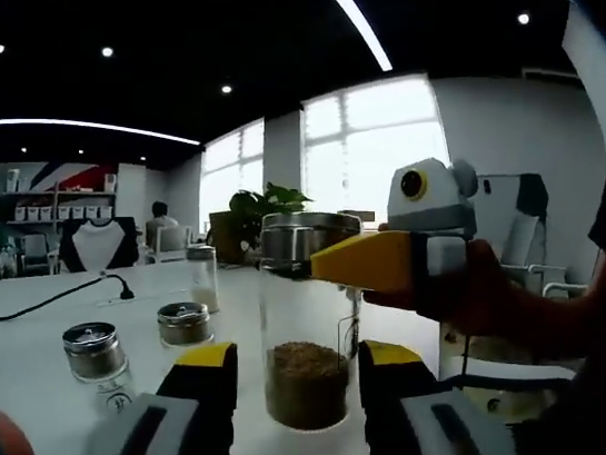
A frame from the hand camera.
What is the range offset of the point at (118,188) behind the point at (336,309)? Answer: Approximately 3.56 m.
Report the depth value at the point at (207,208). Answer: 4.04 m or so.
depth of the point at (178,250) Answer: Roughly 2.35 m.
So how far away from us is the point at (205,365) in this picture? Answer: It's roughly 0.08 m from the lens.
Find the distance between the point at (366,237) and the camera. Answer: Somewhere near 0.09 m.
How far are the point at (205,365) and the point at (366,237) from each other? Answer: The distance is about 0.09 m.
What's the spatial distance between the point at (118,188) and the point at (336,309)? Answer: I'd say 5.27 m.
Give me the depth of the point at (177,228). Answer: I'd estimate 2.33 m.
